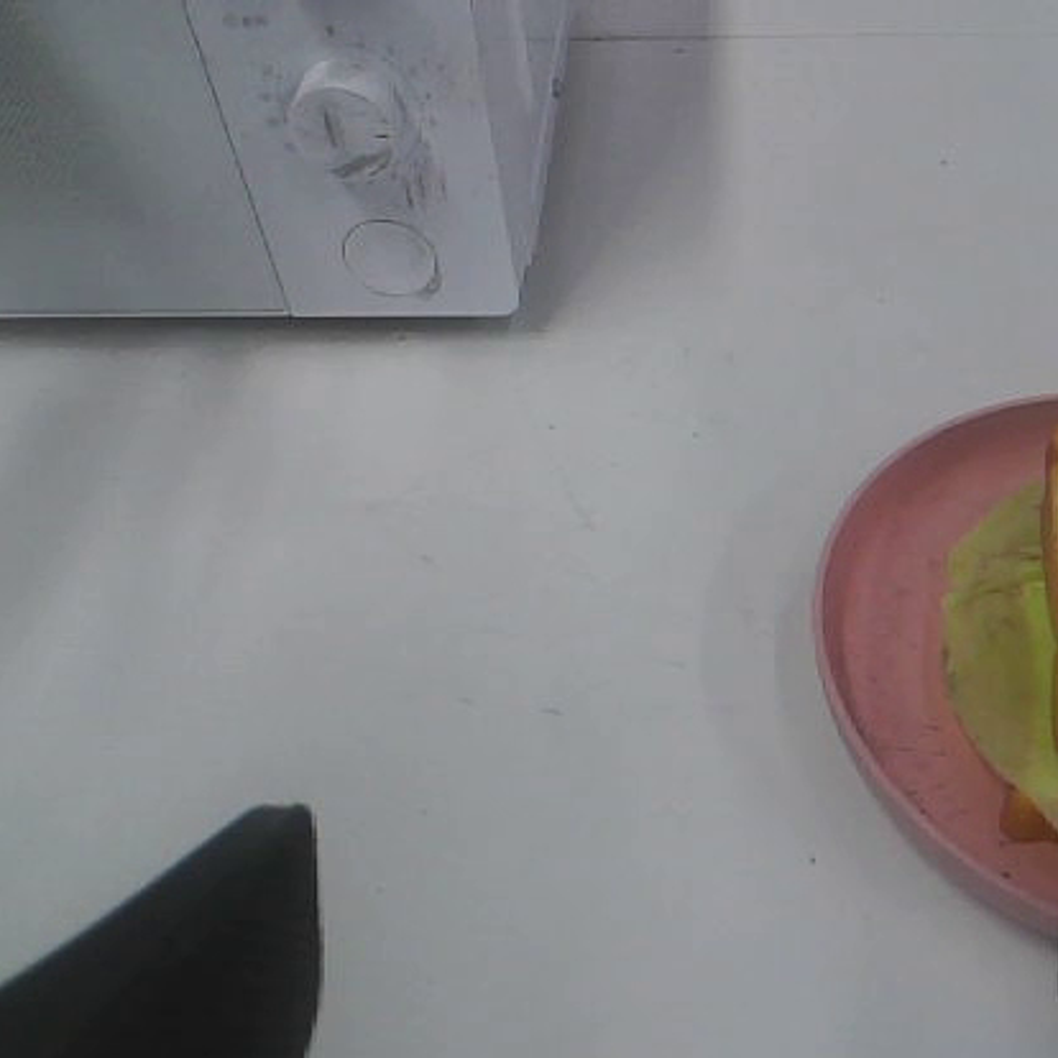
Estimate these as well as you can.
the round door button at column 389, row 256 physical width: 3.5 cm
camera range to the round door button at column 389, row 256: 49.4 cm
